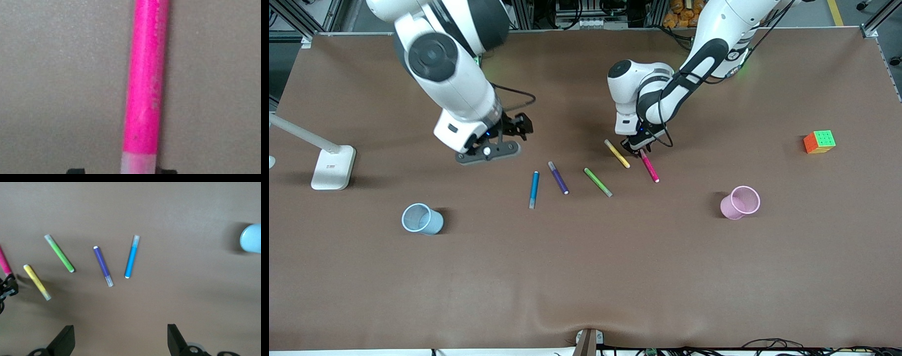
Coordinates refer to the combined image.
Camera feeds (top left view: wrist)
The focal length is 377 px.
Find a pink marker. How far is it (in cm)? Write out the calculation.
Pixel: (150, 80)
Opposite edges: (126, 92), (162, 95)
Span in the image = √((162 - 126)² + (95 - 92)²) = 36 px
Real span ≈ 1.6 cm
Depth = focal length × real span / span in the image = 377 × 1.6 / 36 = 16.8 cm
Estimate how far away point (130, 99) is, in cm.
16.9
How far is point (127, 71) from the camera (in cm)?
18.1
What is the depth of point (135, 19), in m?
0.18
